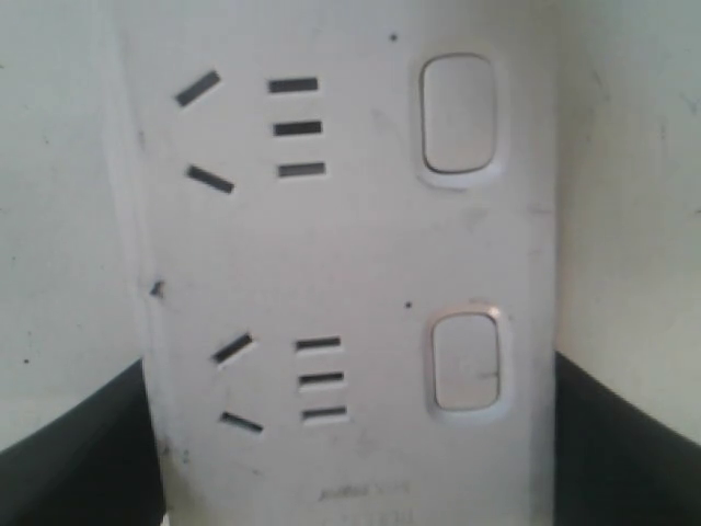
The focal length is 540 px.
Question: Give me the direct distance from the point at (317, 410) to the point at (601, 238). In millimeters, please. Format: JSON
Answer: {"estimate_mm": 73}

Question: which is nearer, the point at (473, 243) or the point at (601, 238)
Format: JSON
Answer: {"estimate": "point at (473, 243)"}

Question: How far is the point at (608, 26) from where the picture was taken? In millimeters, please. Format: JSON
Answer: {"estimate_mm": 106}

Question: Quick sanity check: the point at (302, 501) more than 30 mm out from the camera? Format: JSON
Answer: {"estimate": true}

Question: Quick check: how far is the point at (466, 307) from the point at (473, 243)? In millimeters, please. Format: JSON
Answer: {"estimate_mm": 9}

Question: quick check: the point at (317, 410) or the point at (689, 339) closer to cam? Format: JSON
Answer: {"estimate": "point at (317, 410)"}

